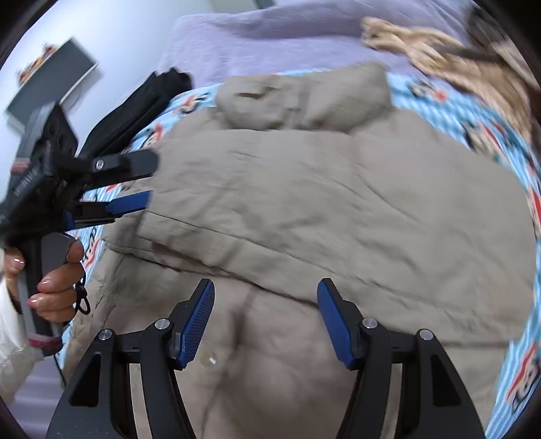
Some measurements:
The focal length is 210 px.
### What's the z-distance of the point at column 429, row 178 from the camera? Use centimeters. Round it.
13

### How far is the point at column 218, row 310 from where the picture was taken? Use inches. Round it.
7

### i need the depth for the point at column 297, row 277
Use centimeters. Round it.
15

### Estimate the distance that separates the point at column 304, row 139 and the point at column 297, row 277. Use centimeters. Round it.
13

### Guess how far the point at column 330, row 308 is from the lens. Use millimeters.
94

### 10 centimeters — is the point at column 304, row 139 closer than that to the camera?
No

